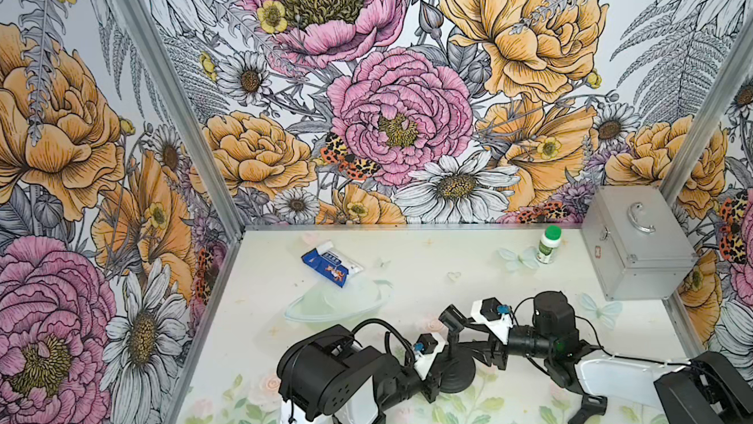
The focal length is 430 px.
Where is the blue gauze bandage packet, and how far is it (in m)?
(338, 269), 1.097 m
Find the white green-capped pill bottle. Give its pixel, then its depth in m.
(550, 239), 1.096 m
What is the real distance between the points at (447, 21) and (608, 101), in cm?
41.0
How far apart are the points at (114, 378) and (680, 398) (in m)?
0.906
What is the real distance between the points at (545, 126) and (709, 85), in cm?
36.0
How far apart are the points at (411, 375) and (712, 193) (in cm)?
81.3
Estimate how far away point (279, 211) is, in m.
1.241
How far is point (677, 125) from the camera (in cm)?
103.2
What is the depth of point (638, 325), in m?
1.020
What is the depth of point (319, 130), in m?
1.037
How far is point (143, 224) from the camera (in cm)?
86.8
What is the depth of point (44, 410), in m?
0.644
